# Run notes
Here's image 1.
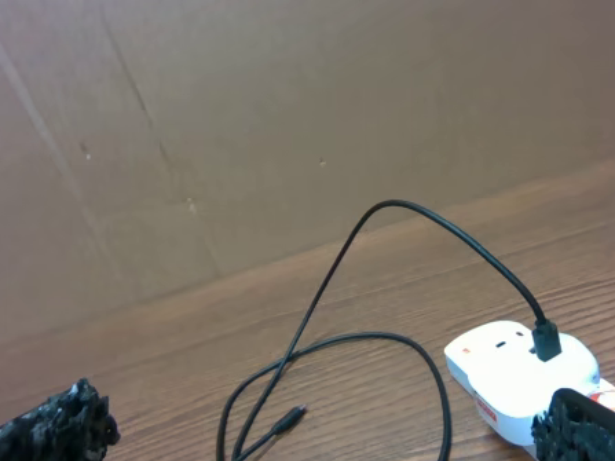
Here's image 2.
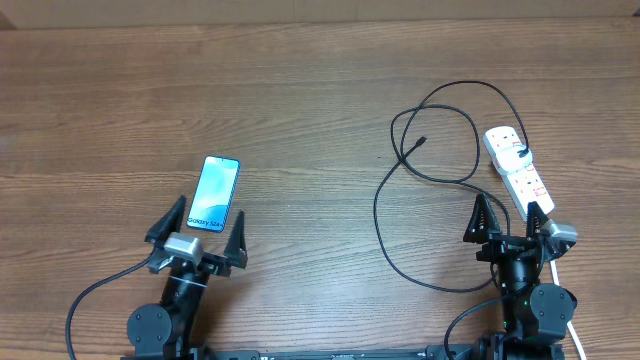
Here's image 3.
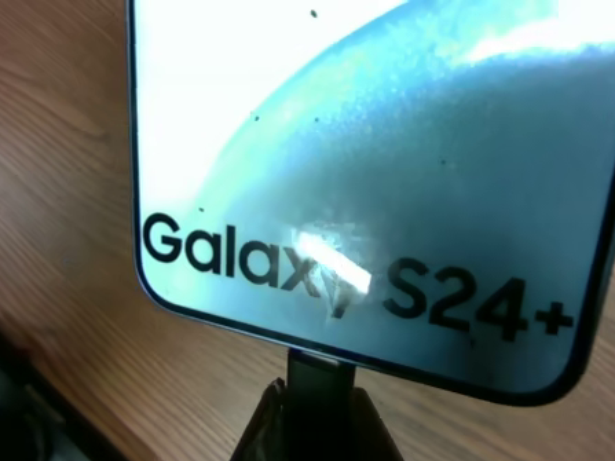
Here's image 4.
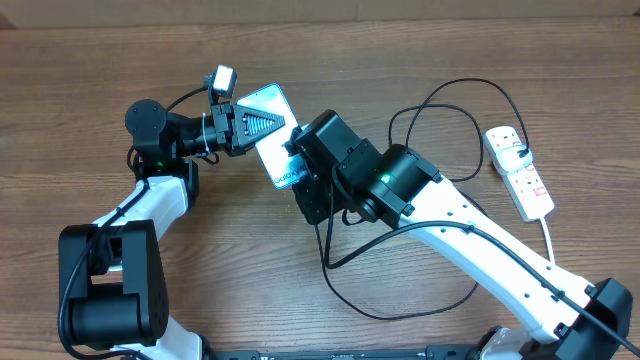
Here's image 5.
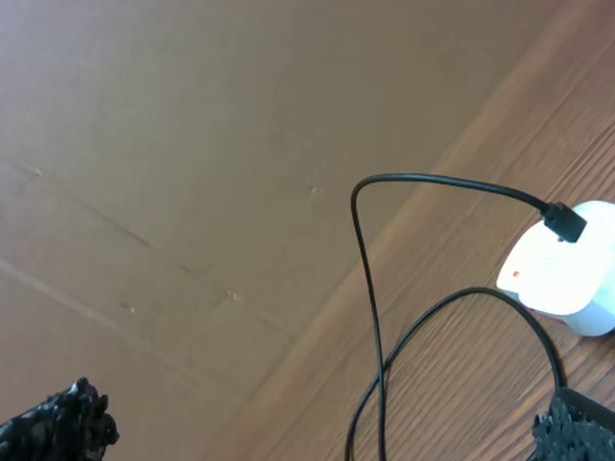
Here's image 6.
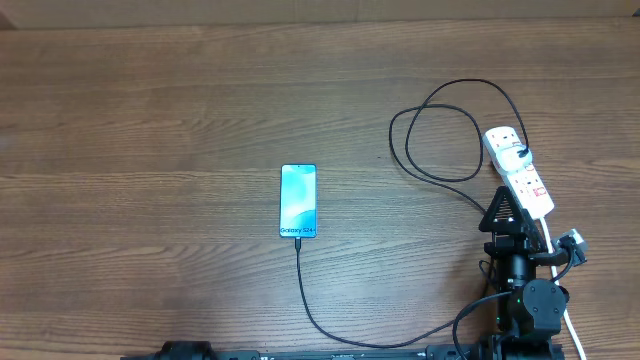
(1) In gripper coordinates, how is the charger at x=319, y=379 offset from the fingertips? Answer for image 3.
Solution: 0.002 m to the left, 0.017 m up, 0.010 m back
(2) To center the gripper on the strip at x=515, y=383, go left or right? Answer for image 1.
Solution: right
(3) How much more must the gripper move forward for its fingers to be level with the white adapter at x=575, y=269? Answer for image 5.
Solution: about 0.143 m
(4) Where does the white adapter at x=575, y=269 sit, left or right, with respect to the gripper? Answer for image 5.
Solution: right
